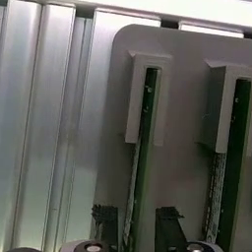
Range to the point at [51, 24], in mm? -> 177 millimeters
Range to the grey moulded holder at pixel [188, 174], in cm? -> 17.7 centimeters
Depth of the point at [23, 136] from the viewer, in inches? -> 7.2 inches
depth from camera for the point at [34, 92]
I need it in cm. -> 18.1 centimeters
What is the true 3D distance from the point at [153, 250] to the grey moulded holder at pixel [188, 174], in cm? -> 3.8 centimeters
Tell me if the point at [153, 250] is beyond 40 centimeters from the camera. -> no
